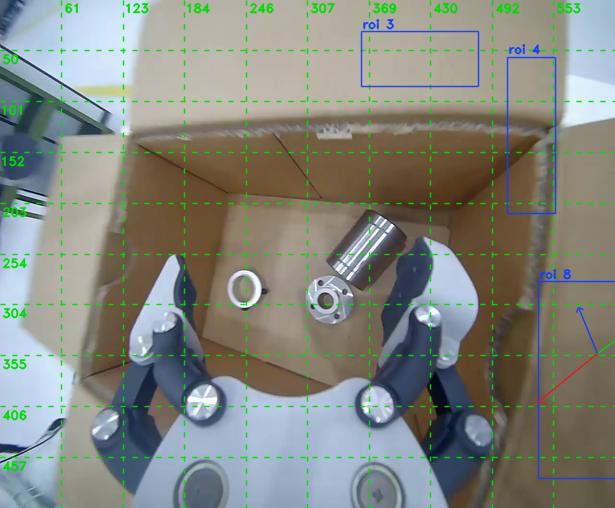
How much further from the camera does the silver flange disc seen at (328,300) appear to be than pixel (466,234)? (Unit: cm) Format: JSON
{"value_cm": 8.1}
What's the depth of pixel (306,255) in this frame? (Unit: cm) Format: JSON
{"value_cm": 29.5}
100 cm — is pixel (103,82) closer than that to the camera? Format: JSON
{"value": false}
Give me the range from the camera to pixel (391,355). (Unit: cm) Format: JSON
{"value_cm": 7.4}
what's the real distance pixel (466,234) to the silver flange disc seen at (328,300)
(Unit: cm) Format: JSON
{"value_cm": 15.6}
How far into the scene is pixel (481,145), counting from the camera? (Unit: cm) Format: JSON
{"value_cm": 12.0}
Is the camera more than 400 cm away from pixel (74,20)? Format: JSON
{"value": false}
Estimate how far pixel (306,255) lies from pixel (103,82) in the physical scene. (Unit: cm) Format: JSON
{"value_cm": 235.8}
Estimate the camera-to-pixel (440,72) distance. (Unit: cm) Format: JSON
{"value_cm": 10.8}
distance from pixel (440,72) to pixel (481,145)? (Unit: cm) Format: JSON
{"value_cm": 4.5}
